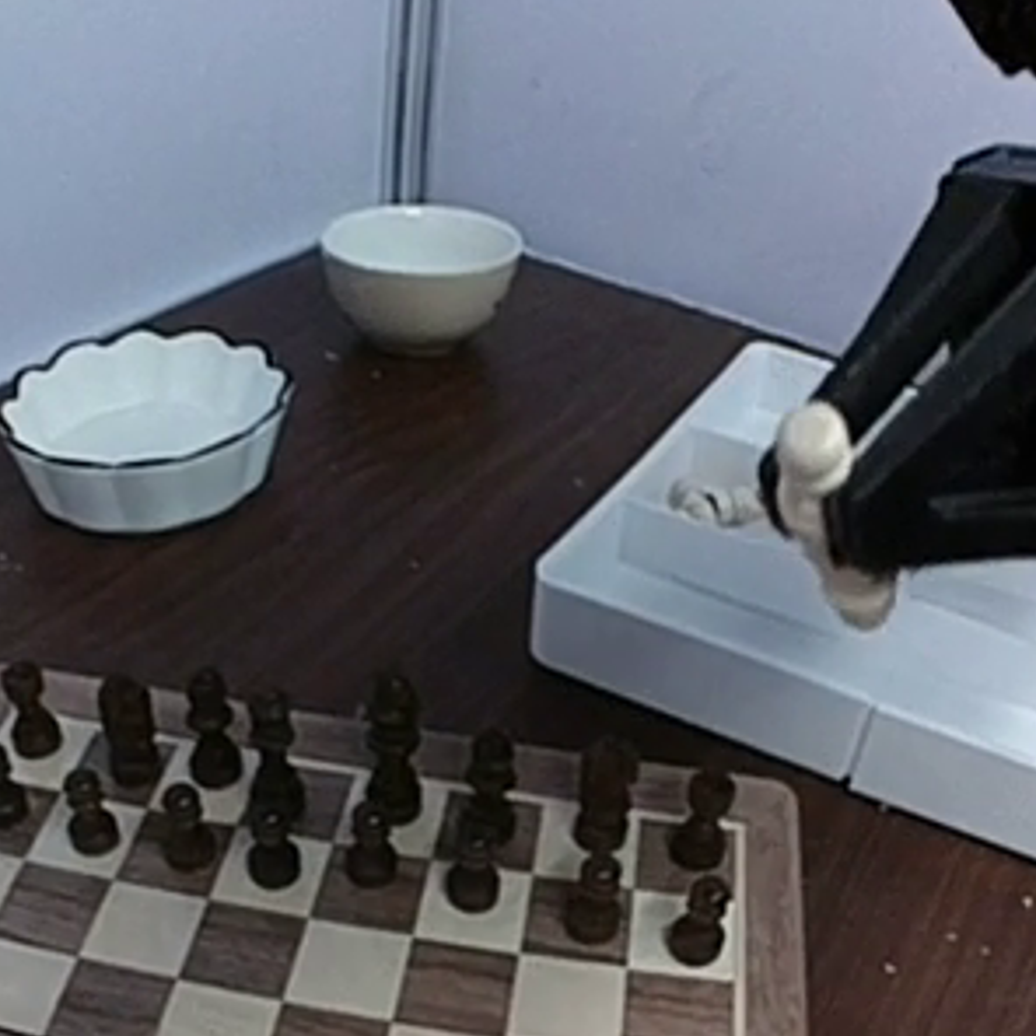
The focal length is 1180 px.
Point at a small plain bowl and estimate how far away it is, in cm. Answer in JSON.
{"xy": [414, 274], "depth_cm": 60.3}
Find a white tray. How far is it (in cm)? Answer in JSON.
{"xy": [1034, 705], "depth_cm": 46.9}
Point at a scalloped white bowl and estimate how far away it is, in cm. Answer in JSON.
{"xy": [134, 467], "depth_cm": 46.1}
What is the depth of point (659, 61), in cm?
75.6
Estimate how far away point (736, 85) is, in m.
0.740
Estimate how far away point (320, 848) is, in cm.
34.4
